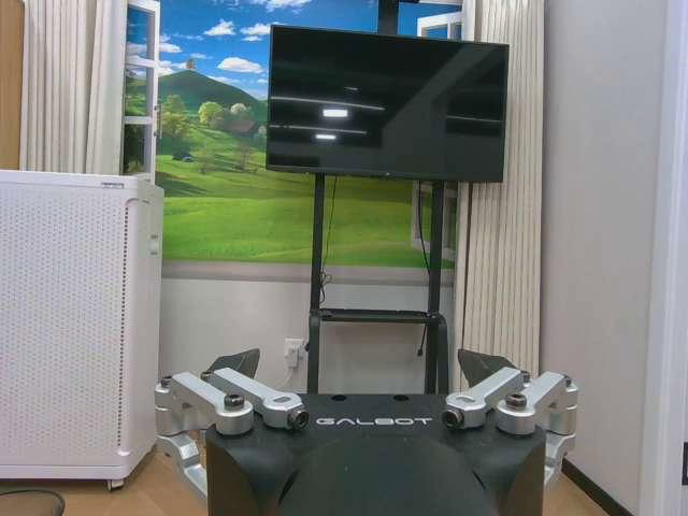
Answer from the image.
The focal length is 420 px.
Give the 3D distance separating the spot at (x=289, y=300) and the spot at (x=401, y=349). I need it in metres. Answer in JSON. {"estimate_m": 0.56}
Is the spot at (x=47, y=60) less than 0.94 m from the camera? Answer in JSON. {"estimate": false}
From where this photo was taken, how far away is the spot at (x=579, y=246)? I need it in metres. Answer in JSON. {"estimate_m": 1.60}
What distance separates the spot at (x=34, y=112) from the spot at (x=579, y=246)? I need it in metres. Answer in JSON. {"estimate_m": 2.22}
